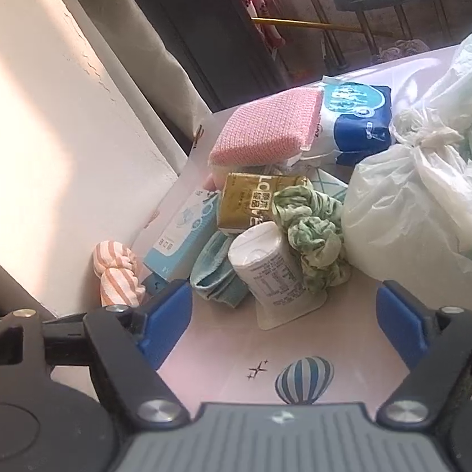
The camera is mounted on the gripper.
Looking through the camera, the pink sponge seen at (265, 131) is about 38.5 cm away.
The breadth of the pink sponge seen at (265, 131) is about 10.8 cm.
